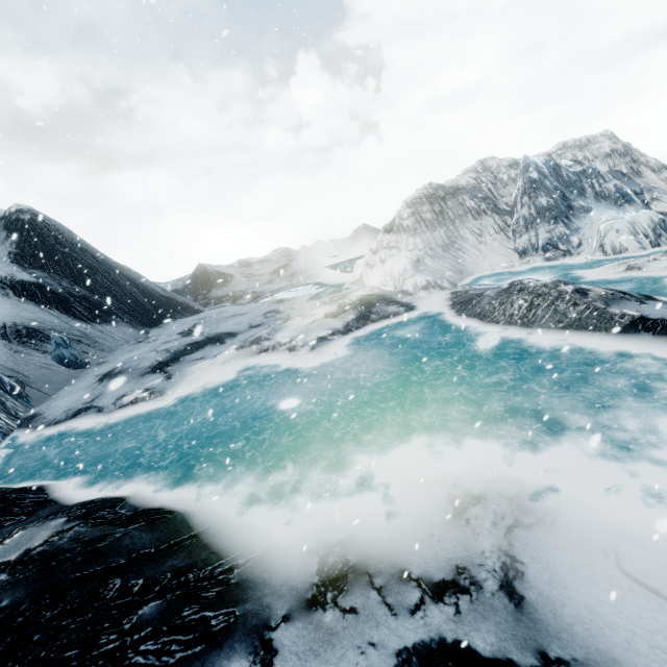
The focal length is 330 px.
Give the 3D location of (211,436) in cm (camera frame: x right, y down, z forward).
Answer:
(-320, 269, 873)

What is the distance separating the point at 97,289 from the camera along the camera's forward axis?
897 inches

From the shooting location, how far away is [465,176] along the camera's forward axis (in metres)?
23.2

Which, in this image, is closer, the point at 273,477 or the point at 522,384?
the point at 273,477

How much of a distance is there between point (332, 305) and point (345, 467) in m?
10.5

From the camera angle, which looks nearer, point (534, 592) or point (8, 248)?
point (534, 592)

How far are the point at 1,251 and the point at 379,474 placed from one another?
27.6 m

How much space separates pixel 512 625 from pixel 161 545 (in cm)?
465

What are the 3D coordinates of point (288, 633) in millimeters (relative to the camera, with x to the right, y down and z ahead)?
(-471, 3115, 3467)

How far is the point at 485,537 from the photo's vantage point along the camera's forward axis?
13.4ft

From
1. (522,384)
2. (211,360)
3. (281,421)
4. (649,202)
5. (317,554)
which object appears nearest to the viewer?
(317,554)

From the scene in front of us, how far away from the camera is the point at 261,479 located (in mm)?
6508

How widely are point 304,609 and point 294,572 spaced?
0.58m

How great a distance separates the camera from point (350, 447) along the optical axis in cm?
675

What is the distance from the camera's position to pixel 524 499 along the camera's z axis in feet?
14.7

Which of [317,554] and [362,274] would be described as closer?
[317,554]

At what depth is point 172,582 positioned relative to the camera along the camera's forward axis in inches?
164

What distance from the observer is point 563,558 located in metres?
3.67

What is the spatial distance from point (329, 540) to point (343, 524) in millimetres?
316

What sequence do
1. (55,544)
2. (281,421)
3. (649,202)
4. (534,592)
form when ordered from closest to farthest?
(534,592), (55,544), (281,421), (649,202)

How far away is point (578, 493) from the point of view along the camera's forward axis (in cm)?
452

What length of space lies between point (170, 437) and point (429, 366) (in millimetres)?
7463

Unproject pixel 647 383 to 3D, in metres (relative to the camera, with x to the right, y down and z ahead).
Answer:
(6.01, 0.95, 6.38)
